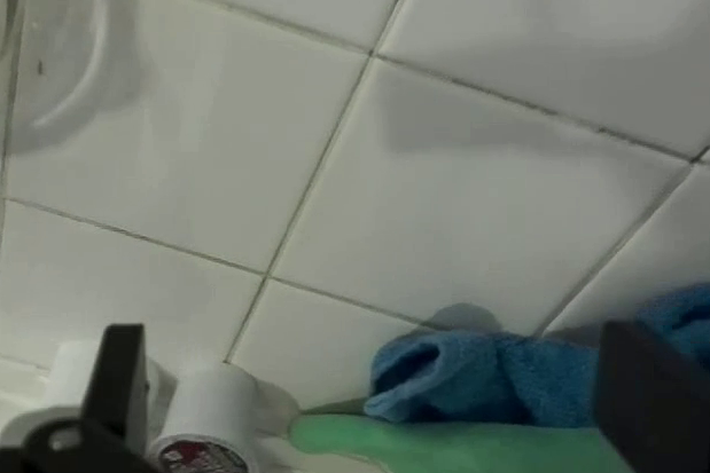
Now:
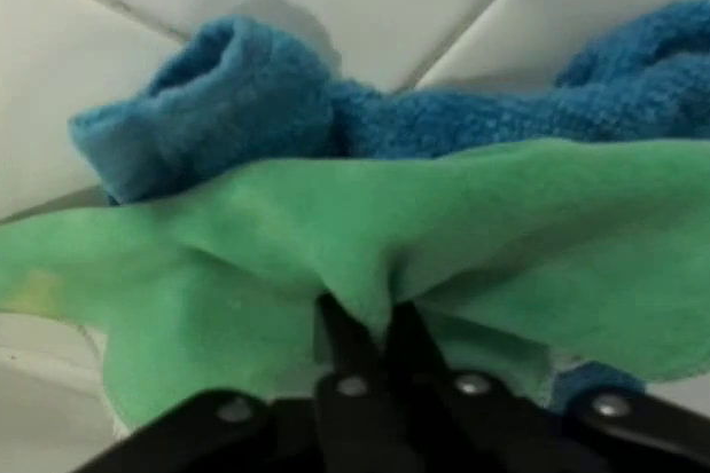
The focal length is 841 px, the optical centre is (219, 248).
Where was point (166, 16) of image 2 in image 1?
[395, 309]
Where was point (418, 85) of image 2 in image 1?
[545, 330]
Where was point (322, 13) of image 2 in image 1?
[481, 303]
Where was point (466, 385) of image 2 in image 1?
on the gripper
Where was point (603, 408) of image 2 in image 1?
on the gripper
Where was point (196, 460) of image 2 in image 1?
on the gripper
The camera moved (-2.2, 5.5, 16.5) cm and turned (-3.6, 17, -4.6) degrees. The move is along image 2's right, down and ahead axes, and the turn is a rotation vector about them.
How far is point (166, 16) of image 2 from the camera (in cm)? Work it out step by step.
Same point in image 1: (395, 309)
Lens distortion: small
With the camera's turn undone = (395, 309) rotated by (3.6, -17, 4.6) degrees = (140, 259)
Disparity in y = 259 − 16 = 243 px
Pixels from centre = 259 − 248 = 11 px
Depth = (focal length × move down − pixels from centre × move ahead) ÷ disparity = (841 × 5.5 − 11 × 16.5) ÷ 243 = (4625.5 − 181.5) ÷ 243 = 4444 ÷ 243 = 18.3 cm
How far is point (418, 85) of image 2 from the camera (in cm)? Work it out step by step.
Same point in image 1: (545, 330)
Lens distortion: small
With the camera's turn undone = (545, 330) rotated by (3.6, -17, 4.6) degrees = (275, 287)
Disparity in y = 287 − 85 = 202 px
Pixels from centre = 287 − 248 = 39 px
Depth = (focal length × move down − pixels from centre × move ahead) ÷ disparity = (841 × 5.5 − 39 × 16.5) ÷ 202 = (4625.5 − 643.5) ÷ 202 = 3982 ÷ 202 = 19.7 cm
